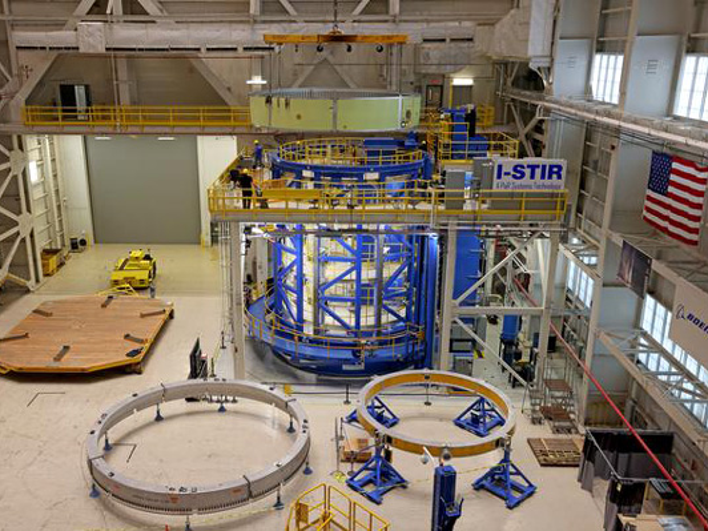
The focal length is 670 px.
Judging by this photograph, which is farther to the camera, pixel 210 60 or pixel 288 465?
pixel 210 60

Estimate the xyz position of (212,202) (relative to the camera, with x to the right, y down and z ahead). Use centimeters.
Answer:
(-381, -168, 1798)

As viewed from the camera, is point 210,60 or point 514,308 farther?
point 210,60

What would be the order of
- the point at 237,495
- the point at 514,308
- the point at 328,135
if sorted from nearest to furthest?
the point at 237,495 < the point at 514,308 < the point at 328,135

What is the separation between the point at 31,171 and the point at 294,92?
39.2 ft

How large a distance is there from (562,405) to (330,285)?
7397 millimetres

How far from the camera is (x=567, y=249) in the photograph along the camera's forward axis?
19.3 m

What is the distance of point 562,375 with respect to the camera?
2098 centimetres

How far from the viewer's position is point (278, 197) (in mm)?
17911

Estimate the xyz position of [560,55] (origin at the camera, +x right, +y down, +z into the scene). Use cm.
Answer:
(606, -616, 1973)

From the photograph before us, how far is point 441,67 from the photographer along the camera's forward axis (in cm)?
2621

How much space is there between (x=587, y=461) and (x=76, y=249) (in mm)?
25445

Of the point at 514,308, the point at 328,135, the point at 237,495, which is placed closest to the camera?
the point at 237,495

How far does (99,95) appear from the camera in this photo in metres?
29.3

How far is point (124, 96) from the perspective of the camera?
2860 cm

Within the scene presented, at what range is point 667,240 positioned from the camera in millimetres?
15485

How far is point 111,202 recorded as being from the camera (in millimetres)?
32245

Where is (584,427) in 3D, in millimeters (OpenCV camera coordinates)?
(6064, 4266, 17712)

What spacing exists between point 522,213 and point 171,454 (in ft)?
35.2

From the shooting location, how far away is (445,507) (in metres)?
12.4

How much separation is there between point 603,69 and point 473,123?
4.67 meters

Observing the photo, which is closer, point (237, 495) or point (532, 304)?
point (237, 495)

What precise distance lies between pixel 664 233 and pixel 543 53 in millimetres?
7663
